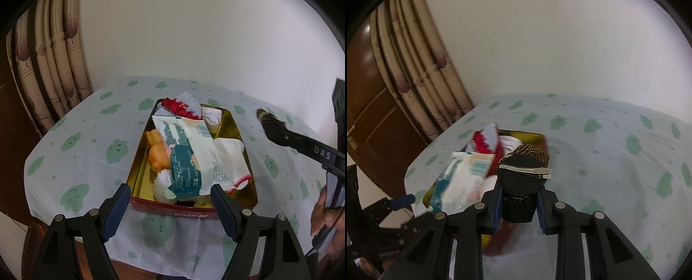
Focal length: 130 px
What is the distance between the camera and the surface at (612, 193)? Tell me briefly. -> Roughly 170 millimetres.
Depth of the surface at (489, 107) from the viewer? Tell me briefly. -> The depth is 576 millimetres.
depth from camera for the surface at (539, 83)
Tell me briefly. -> Depth: 490 millimetres.
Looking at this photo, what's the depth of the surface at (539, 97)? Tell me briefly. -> The surface at (539, 97) sits about 500 millimetres away.
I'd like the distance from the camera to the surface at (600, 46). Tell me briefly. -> I'd estimate 251 millimetres.
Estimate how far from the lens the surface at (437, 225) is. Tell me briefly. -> It's 55 millimetres away.
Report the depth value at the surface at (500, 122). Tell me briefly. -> The surface at (500, 122) sits about 445 millimetres away.
